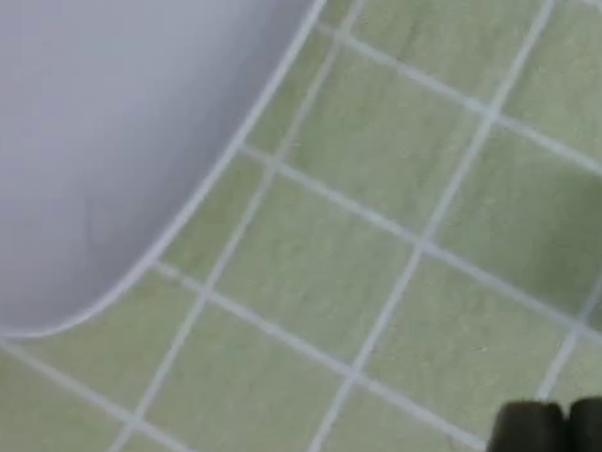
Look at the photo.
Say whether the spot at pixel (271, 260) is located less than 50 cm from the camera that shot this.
Yes
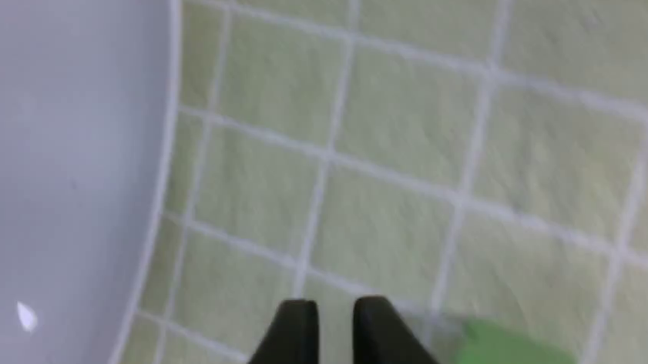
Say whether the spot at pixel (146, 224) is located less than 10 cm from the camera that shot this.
No
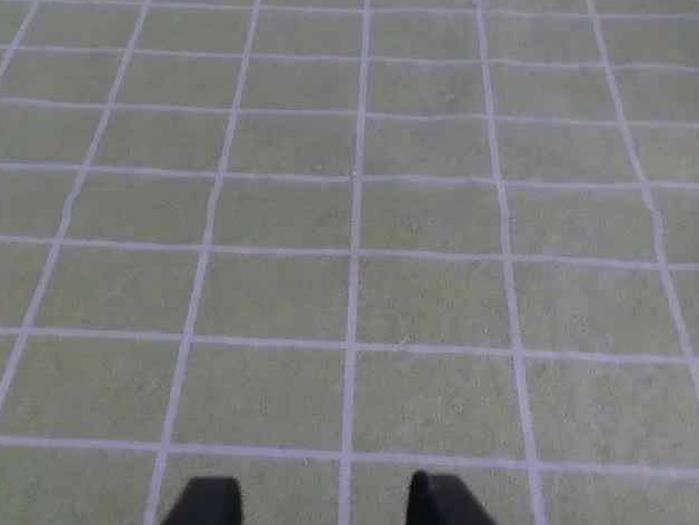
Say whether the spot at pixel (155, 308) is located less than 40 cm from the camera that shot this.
Yes
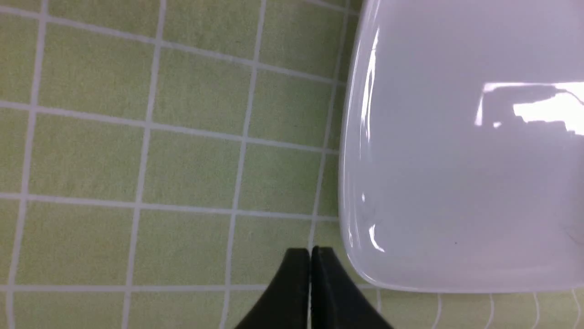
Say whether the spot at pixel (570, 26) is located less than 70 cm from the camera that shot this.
Yes
